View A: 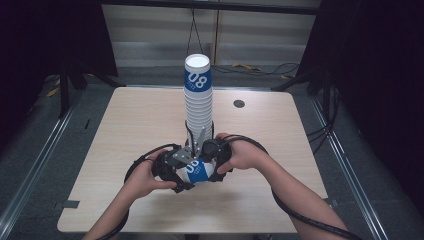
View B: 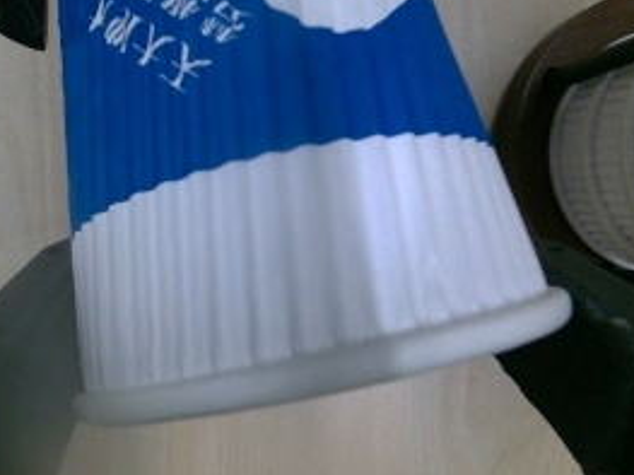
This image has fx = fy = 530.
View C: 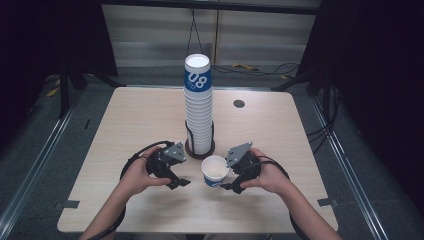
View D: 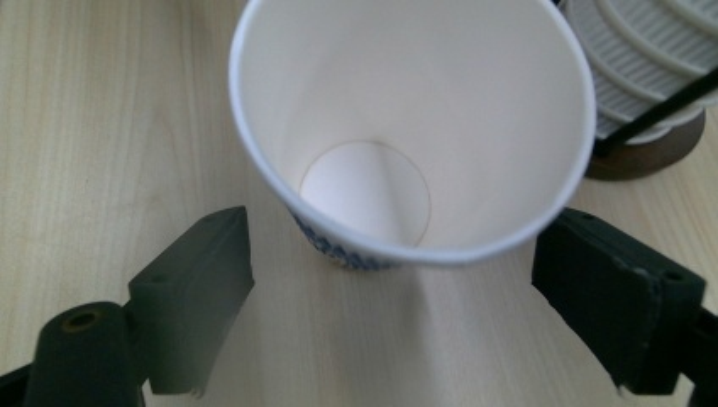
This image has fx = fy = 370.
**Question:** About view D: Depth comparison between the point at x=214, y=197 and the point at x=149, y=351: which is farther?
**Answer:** Probably the point at x=214, y=197.

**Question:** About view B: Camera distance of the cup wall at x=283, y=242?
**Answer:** I'd say 4.8cm.

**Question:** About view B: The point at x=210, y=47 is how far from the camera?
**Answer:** It's about 5.0cm away.

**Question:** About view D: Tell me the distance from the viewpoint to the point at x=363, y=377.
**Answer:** About 13.9cm.

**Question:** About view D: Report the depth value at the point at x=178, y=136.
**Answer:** Around 16.2cm.

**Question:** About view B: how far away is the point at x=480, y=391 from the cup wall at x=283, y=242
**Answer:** Approximately 16.5cm.

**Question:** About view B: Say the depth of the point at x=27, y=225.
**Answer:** Maybe 16.0cm.

